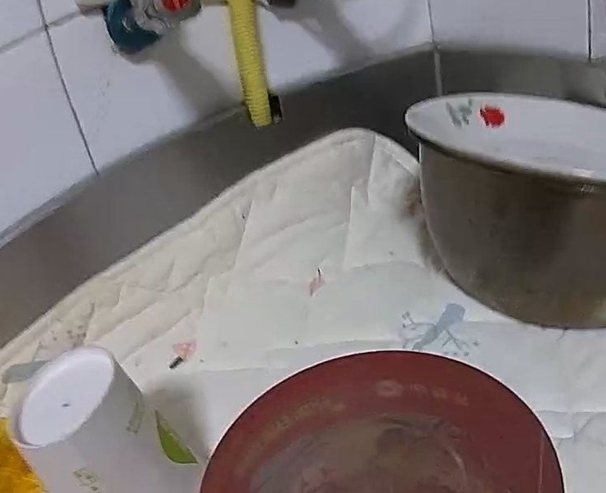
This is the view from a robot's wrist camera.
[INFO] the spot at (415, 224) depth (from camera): 37.4cm.
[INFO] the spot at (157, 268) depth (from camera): 32.9cm.
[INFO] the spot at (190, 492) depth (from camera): 19.4cm.
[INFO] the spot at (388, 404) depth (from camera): 7.8cm.
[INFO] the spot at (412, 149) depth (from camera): 43.6cm.
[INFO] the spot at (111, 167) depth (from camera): 31.8cm.
